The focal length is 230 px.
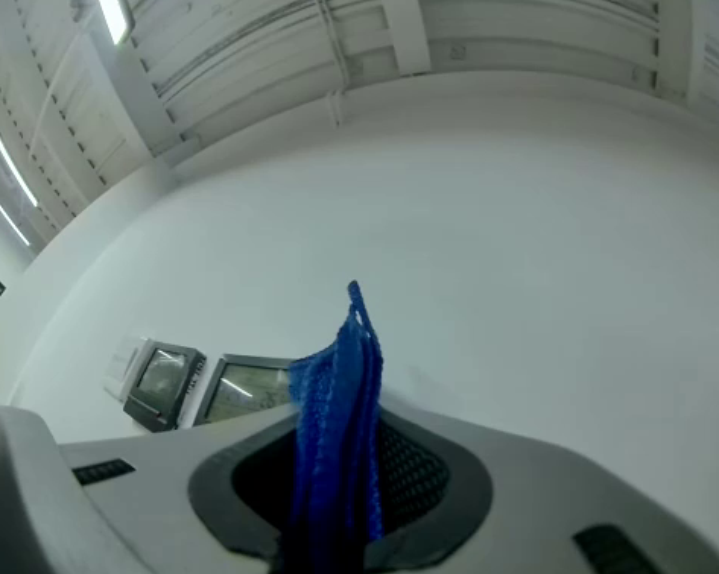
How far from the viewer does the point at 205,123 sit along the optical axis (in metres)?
1.342

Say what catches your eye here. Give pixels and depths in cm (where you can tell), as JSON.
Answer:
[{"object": "panels", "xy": [243, 386], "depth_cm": 14.4}, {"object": "blue cloth", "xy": [338, 425]}]

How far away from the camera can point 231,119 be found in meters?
1.330

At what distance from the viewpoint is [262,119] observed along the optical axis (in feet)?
4.354

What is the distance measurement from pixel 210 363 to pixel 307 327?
10.1 centimetres

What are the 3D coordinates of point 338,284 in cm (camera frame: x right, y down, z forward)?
(-1.9, -0.2, 20.4)

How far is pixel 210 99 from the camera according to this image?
1.210m

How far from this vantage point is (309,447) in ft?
0.231

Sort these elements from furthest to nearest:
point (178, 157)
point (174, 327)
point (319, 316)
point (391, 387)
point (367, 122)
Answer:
point (178, 157), point (367, 122), point (174, 327), point (319, 316), point (391, 387)

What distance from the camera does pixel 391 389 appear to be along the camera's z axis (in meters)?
0.125

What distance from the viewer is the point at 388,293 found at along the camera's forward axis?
0.583 ft

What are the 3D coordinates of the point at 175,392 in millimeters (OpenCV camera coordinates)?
(-157, 90, 154)

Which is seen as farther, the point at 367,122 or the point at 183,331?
the point at 367,122

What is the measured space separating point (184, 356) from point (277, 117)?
123.9 centimetres

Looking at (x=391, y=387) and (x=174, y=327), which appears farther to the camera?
(x=174, y=327)

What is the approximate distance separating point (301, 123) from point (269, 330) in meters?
1.143

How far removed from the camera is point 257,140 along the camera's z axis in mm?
1050

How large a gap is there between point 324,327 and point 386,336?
50mm
